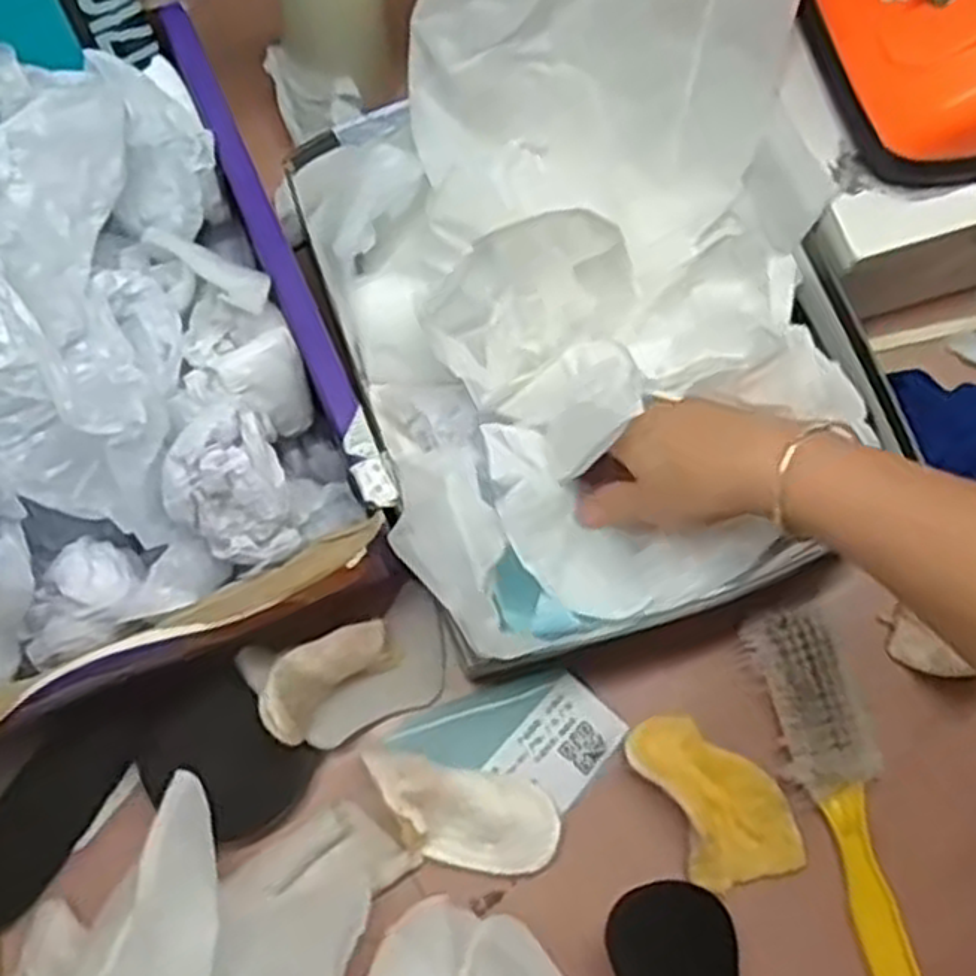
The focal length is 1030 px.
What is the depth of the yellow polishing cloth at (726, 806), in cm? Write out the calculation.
Edge pixels: (672, 714), (758, 880)
Actual size: about 10.0 cm
Size in the image = sqrt((758 - 672)^2 + (880 - 714)^2) = 187 px
Depth = focal length * actual size / size in the image = 1030 * 10.0 / 187 = 55.1 cm
